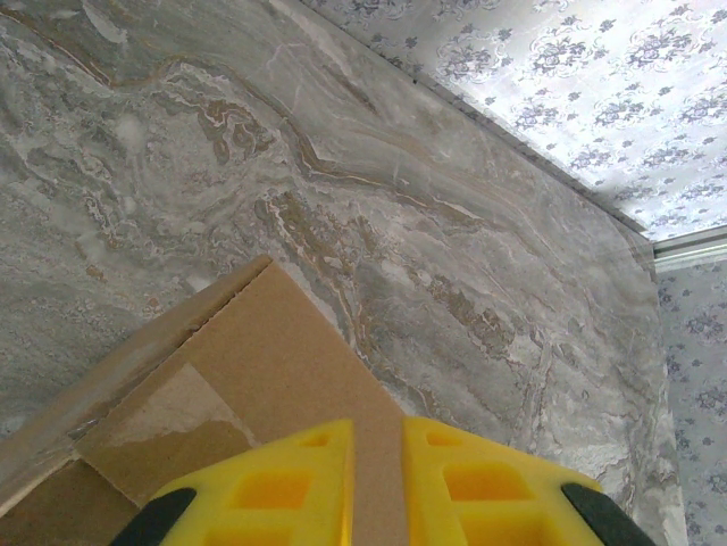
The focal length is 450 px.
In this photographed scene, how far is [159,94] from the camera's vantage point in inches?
11.29

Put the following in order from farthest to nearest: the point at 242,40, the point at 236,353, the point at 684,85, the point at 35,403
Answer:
1. the point at 684,85
2. the point at 242,40
3. the point at 35,403
4. the point at 236,353

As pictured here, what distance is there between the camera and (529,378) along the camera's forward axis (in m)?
0.46

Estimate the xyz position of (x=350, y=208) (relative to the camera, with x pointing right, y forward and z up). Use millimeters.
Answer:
(-15, 362, 52)

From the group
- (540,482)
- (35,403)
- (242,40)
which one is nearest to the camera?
(540,482)

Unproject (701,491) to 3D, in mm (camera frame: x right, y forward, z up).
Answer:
(487, 646, -319)

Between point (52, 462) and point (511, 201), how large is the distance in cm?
48.6

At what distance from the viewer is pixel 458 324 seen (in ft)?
1.34

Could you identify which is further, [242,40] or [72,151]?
[242,40]

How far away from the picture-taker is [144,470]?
3.69 inches

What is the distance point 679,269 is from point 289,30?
2.422 feet

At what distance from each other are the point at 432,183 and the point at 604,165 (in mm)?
296

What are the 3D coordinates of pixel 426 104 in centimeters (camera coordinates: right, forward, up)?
(5.8, 44.9, 17.1)

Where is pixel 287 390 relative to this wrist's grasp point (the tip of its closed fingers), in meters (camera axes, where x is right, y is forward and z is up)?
(-0.023, 0.028, 0.003)

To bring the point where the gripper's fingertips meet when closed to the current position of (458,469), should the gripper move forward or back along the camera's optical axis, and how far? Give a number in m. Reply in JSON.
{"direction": "back", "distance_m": 0.024}

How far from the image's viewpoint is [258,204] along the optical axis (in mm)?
313

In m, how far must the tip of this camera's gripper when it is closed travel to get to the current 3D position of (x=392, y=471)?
0.05

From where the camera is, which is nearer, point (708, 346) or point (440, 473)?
point (440, 473)

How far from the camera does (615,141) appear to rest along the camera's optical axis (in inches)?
20.99

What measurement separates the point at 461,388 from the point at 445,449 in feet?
1.10

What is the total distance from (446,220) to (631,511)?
0.41m

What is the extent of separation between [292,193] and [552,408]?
349 millimetres

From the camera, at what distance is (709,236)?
707mm

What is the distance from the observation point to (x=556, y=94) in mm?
472

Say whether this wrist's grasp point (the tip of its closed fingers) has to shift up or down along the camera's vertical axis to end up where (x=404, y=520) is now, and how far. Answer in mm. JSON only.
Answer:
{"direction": "down", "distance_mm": 42}

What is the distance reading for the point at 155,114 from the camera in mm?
283
